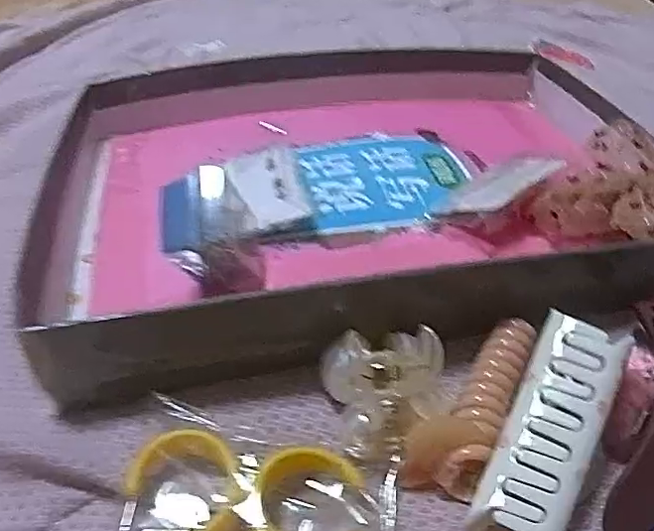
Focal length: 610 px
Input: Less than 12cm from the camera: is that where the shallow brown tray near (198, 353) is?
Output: no
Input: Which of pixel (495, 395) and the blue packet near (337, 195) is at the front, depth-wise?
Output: Pixel (495, 395) is closest.
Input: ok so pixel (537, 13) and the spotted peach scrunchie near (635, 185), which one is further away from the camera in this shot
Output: Pixel (537, 13) is more distant.
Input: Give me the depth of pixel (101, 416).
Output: About 19.7cm.
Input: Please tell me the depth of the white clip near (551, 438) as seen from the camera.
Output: It's 15.6cm away.
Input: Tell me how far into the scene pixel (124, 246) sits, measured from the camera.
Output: I'd estimate 27.3cm.
